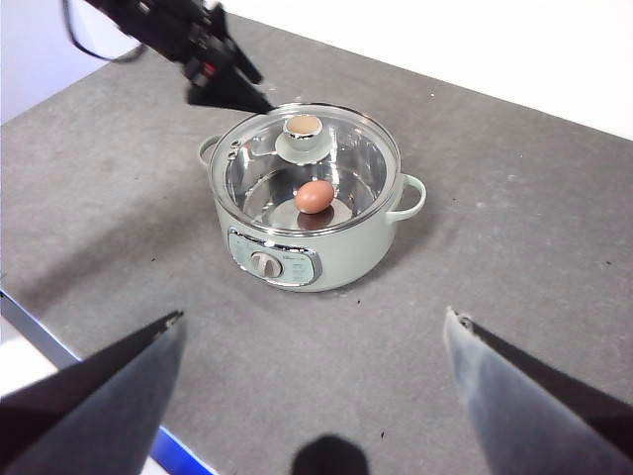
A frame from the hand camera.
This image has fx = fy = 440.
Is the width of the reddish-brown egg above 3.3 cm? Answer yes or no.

Yes.

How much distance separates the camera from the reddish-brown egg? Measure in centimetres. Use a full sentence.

The reddish-brown egg lies at roughly 59.3 cm from the camera.

